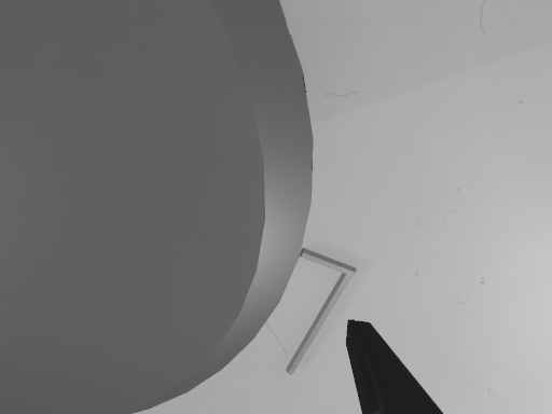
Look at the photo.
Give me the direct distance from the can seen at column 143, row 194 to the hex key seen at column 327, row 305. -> approx. 16.0 centimetres
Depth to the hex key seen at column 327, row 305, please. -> approx. 18.1 centimetres
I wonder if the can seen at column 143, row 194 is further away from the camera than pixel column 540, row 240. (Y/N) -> N
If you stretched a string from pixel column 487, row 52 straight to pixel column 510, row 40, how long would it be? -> approx. 0.8 centimetres
